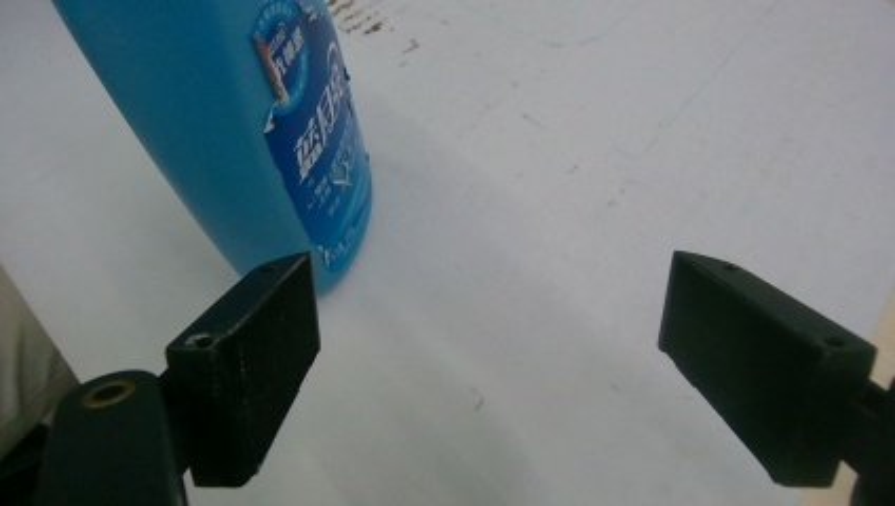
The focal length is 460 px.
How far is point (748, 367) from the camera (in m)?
0.08
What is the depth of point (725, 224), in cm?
21.7
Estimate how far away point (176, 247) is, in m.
0.21
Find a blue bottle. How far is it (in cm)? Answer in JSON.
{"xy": [222, 72], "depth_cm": 10.7}
